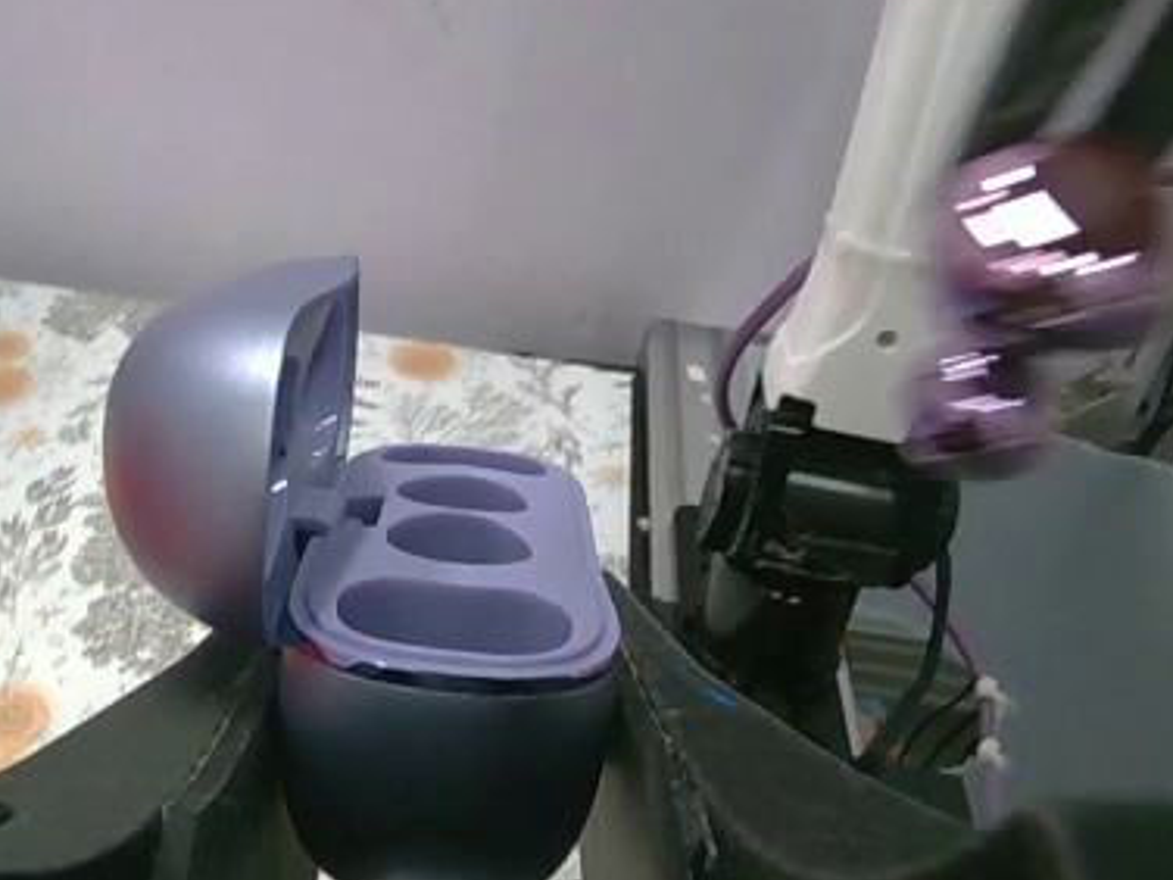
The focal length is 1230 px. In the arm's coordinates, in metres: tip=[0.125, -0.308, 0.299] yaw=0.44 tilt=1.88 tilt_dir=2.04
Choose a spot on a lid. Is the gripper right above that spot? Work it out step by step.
Lid: pixel (232, 391)
Spot straight below the gripper: (450, 589)
Error right in the picture ≈ -0.020 m
Error up in the picture ≈ -0.039 m (measured in the arm's xy plane; from this camera angle, the point appears above the landing spot)
Picture right, in the arm's axes = (cos(yaw), sin(yaw)) = (cos(0.44), sin(0.44)) = (0.905, 0.426)
Picture up, in the arm's axes = (-sin(yaw), cos(yaw)) = (-0.426, 0.905)
Move = error right × picture right + error up × picture up = -0.020 × (0.905, 0.426) + (-0.039) × (-0.426, 0.905) = (-0.001, -0.044) m
Target = tip + move = (0.125, -0.308) + (-0.001, -0.044) = (0.124, -0.352) m
Length of the move = √((-0.001)² + (-0.044)²) = 0.044 m
Lined up (within 0.02 m)? 0.044 ≥ 0.02, so no
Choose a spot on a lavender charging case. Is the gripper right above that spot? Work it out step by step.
Lavender charging case: pixel (419, 585)
Spot straight below the gripper: (450, 589)
Error right in the picture ≈ -0.005 m
Error up in the picture ≈ -0.039 m
Picture right, in the arm's axes = (cos(yaw), sin(yaw)) = (cos(0.44), sin(0.44)) = (0.905, 0.426)
Picture up, in the arm's axes = (-sin(yaw), cos(yaw)) = (-0.426, 0.905)
Move = error right × picture right + error up × picture up = -0.005 × (0.905, 0.426) + (-0.039) × (-0.426, 0.905) = (0.012, -0.037) m
Target = tip + move = (0.125, -0.308) + (0.012, -0.037) = (0.137, -0.345) m
Length of the move = √(0.012² + (-0.037)²) = 0.039 m
Lined up (within 0.02 m)? 0.039 ≥ 0.02, so no
